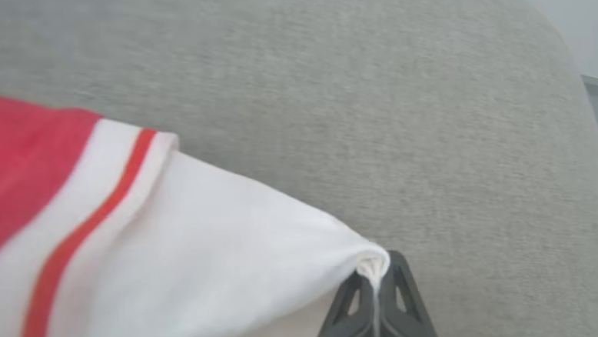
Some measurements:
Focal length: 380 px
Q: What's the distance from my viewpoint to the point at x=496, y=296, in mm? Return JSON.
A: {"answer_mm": 170}
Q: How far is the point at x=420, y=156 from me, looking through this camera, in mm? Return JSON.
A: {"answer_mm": 197}
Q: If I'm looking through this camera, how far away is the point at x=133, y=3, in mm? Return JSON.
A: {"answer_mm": 208}
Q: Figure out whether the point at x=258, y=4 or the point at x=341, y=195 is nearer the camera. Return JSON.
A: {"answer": "point at x=341, y=195"}
